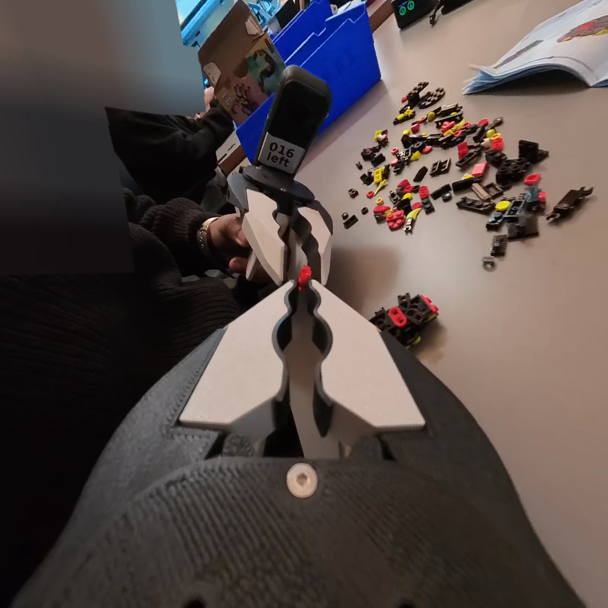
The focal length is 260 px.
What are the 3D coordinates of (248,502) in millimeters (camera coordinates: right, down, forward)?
(-10, 36, 47)

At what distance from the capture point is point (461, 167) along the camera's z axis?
0.776 feet

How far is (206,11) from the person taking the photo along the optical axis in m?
4.275

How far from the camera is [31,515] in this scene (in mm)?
129

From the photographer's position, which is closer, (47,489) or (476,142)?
(47,489)

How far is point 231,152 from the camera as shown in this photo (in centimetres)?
75.5

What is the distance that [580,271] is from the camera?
14.5 centimetres

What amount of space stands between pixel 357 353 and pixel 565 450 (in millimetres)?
113

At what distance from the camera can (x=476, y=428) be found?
6.3 cm

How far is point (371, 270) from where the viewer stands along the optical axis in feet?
0.777

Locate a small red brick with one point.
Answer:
(304, 275)

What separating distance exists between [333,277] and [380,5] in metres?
0.847

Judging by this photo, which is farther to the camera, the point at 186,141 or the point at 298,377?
the point at 186,141

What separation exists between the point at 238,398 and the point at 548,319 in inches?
6.68

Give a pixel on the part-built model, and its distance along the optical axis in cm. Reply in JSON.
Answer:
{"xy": [405, 316], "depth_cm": 16.9}

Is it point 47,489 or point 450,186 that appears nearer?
point 47,489

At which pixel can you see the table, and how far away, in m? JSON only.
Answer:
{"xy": [493, 329], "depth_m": 0.154}

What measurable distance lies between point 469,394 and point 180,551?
0.503 ft

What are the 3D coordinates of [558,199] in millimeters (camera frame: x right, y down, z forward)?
(172, -71, 172)

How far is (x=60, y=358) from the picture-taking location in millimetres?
156
